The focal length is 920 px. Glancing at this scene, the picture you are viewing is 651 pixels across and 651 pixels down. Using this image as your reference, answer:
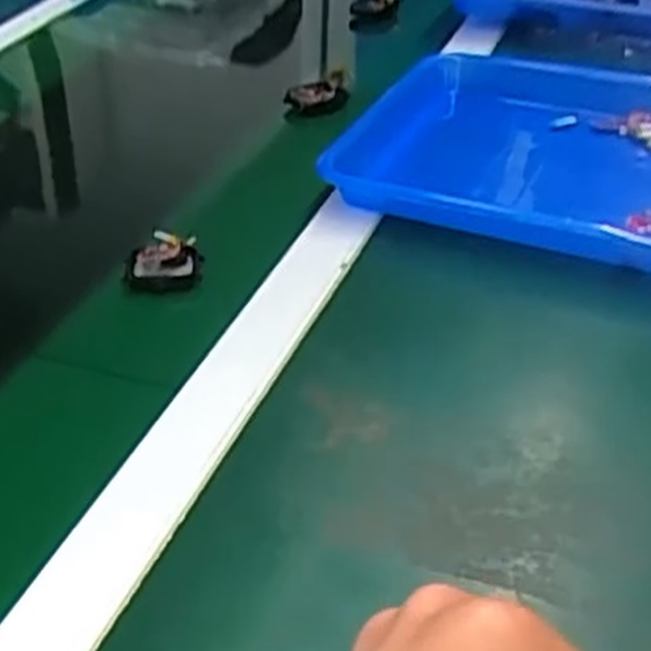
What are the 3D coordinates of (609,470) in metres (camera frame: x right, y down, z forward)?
(0.127, 0.067, 0.435)

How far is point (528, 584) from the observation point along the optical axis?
0.37 metres

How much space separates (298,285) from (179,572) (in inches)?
9.70

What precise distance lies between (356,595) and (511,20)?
67.5cm

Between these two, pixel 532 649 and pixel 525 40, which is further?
pixel 525 40

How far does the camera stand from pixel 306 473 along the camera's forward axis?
0.42 metres

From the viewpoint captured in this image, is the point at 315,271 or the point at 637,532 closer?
the point at 637,532

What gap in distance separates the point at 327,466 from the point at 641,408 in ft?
0.53

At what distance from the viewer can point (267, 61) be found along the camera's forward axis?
1.73 m

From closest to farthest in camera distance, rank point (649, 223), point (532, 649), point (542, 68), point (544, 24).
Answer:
point (532, 649)
point (649, 223)
point (542, 68)
point (544, 24)

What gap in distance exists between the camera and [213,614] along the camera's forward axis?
1.150 ft

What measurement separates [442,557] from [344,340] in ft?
0.51

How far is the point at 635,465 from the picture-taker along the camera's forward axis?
44.1 cm

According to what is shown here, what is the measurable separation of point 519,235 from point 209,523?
0.29 meters

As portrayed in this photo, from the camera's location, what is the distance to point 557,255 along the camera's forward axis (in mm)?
575

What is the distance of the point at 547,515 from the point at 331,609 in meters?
0.11

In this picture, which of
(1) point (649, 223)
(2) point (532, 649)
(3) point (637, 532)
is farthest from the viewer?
(1) point (649, 223)

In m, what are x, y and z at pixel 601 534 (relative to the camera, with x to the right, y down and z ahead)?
(0.115, 0.089, 0.399)

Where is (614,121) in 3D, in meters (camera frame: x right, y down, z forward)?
(0.204, -0.142, 0.727)

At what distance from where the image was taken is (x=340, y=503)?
407 mm

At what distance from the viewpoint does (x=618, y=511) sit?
16.14 inches

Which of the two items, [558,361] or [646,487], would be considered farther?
[558,361]

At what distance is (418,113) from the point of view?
0.73 metres
